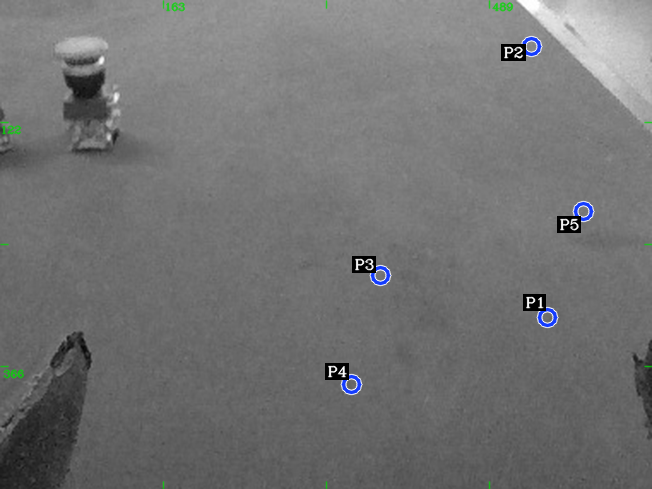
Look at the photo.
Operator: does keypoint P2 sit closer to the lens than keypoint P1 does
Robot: no
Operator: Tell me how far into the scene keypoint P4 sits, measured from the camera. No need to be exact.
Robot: roughly 33 centimetres
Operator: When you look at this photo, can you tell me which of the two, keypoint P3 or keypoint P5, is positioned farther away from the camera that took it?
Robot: keypoint P5
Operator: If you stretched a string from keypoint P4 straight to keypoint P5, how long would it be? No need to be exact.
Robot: roughly 23 centimetres
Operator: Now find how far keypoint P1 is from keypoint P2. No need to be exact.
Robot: roughly 47 centimetres
